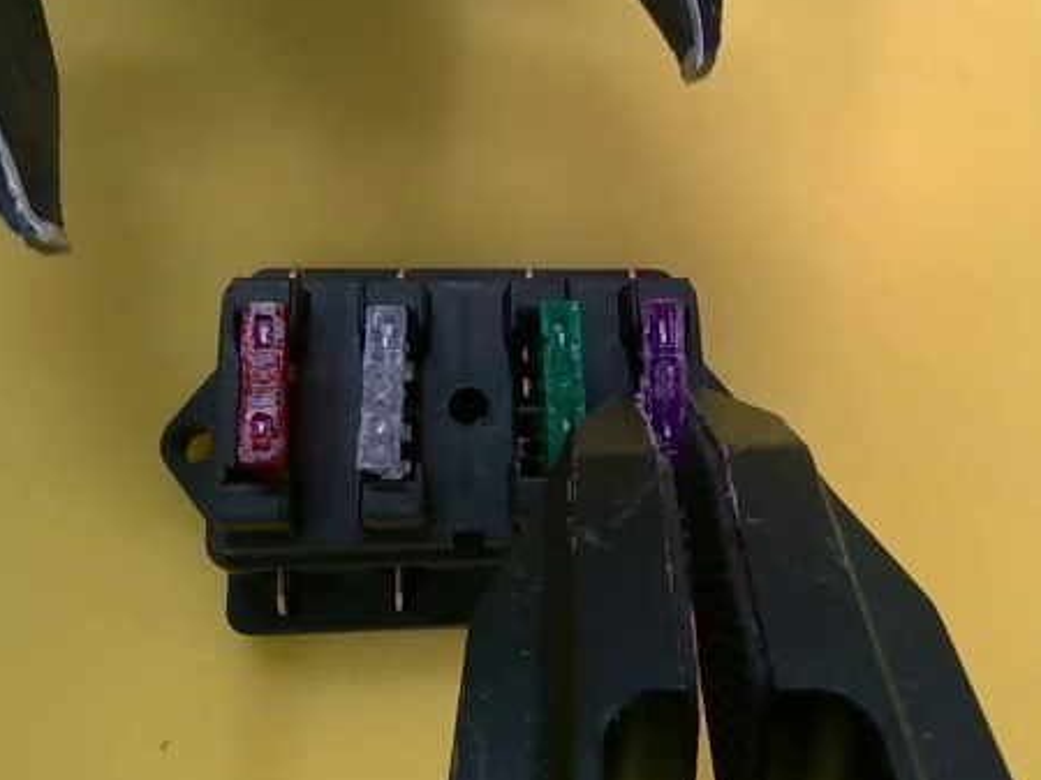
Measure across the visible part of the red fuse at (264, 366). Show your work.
True size ≈ 2.2 cm
Opposite edges: (261, 477), (266, 302)
Size in pixels = √((266 − 261)² + (477 − 302)²) = 175 px
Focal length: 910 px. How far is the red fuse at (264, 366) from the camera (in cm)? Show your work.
Distance = focal length × true size / size in pixels = 910 × 2.2 / 175 = 11.4 cm
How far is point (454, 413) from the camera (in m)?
0.12
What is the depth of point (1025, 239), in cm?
15.5
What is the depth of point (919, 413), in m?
0.14
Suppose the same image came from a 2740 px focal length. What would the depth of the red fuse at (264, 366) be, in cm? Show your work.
Distance = focal length × true size / size in pixels = 2740 × 2.2 / 175 = 34.4 cm
